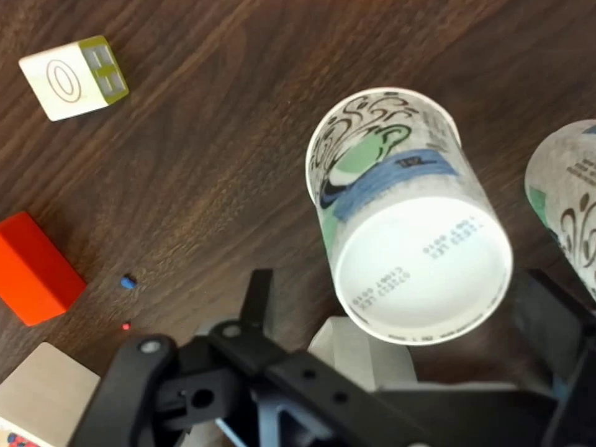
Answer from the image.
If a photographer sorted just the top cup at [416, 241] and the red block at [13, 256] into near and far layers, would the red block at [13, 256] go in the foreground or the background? the background
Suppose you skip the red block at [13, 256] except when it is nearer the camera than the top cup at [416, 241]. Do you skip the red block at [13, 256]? yes
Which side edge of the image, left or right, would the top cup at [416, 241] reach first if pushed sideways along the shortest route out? right
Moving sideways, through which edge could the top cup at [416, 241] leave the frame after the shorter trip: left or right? right
